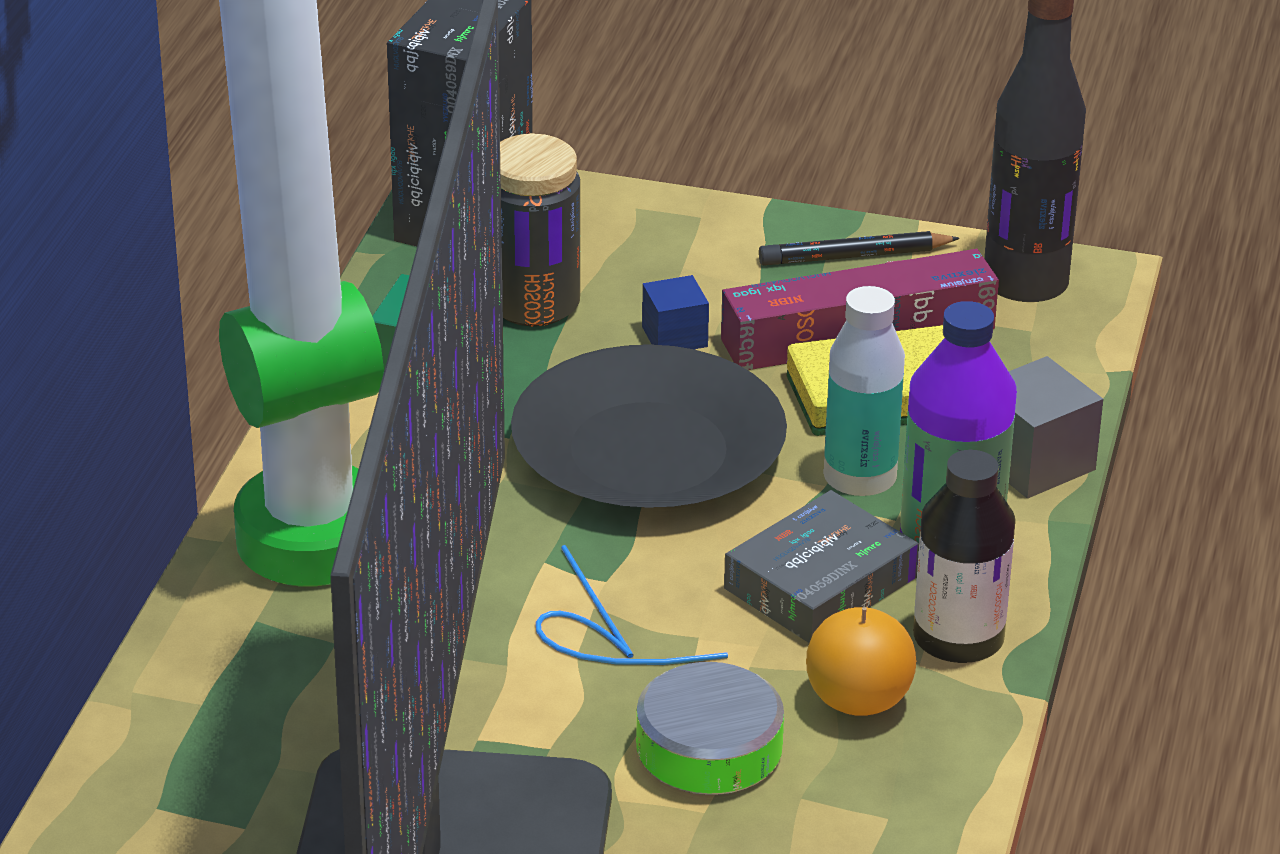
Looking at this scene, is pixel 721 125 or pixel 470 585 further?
pixel 721 125

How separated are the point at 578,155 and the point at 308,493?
6.063 feet

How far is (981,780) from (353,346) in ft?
1.48

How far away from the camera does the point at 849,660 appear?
2.03 meters

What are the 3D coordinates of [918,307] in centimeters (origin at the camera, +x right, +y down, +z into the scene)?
(18.8, -8.1, 236.4)

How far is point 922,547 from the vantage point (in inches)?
82.04

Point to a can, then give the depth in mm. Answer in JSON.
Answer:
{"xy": [709, 728], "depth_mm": 2007}

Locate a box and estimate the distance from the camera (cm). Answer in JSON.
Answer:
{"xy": [822, 296], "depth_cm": 235.1}

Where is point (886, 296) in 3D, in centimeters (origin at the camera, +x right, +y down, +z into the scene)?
(15.3, -8.1, 218.5)

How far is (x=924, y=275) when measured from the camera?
2.37 meters

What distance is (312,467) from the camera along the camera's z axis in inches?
83.82

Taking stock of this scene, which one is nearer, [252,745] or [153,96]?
[252,745]

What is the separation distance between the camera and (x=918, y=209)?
12.685 ft

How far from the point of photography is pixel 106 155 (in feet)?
8.30

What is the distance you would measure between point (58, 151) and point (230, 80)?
46.9 centimetres

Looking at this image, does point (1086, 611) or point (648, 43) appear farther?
point (648, 43)

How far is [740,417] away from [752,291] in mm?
106

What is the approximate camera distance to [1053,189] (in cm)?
237.0

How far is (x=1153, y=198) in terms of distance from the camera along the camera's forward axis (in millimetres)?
3890
